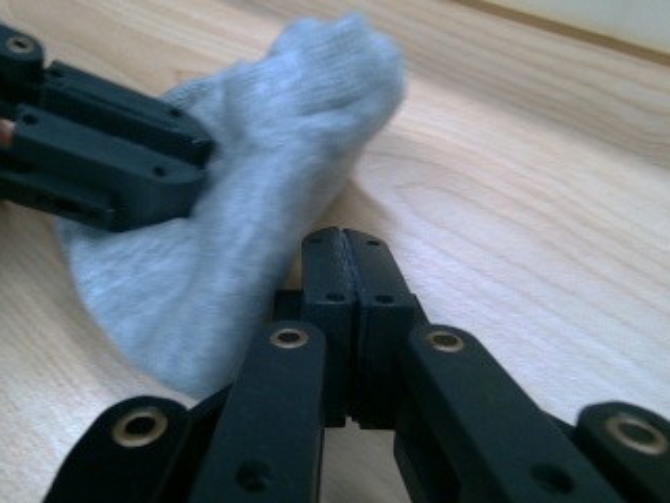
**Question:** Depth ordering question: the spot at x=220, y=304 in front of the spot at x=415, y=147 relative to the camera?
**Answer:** yes

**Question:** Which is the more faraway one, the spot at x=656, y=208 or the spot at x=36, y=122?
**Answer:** the spot at x=656, y=208

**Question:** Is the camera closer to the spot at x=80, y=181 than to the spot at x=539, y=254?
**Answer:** yes

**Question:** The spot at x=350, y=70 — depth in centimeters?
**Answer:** 8.0 centimeters

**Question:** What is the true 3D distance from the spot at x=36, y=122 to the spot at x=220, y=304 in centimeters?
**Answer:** 5.6 centimeters

